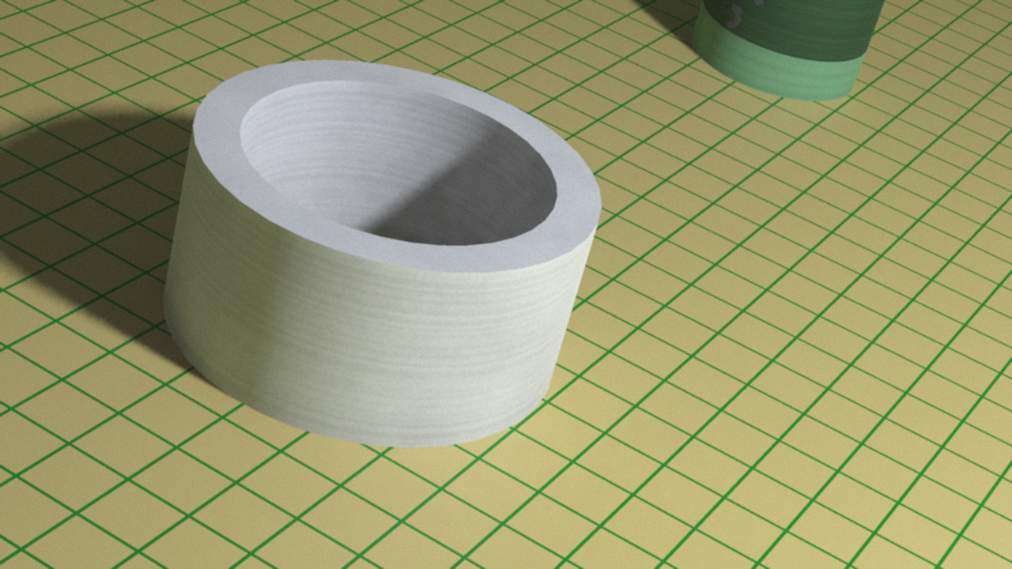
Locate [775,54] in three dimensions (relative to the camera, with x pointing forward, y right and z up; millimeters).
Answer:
(667, 89, 76)

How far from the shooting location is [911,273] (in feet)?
1.930

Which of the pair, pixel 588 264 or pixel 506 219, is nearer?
pixel 506 219

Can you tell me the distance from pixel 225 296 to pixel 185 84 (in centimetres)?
14.8

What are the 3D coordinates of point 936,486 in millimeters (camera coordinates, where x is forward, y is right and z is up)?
(495, 106, -50)

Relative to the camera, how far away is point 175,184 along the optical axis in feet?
1.747

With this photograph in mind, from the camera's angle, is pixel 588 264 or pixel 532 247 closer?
pixel 532 247

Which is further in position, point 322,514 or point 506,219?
point 506,219

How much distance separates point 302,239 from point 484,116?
86mm

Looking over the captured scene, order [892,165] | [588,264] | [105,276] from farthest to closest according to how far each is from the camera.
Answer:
[892,165], [588,264], [105,276]

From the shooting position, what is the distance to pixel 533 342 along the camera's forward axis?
0.461 meters

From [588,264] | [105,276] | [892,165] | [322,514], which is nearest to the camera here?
[322,514]

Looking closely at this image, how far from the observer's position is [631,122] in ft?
2.066

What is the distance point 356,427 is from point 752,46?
0.269m

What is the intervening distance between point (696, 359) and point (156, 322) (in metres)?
0.140

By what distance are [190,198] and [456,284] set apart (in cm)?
6.8

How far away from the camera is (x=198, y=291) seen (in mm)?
457

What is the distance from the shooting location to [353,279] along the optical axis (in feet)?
1.419

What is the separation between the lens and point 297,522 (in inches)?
16.76

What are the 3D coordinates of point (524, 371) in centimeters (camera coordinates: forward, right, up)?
(46.5, 0.4, -2.0)

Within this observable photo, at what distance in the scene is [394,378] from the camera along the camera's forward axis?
446mm

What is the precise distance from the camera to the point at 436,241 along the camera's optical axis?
523mm

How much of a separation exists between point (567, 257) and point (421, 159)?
7.5 centimetres
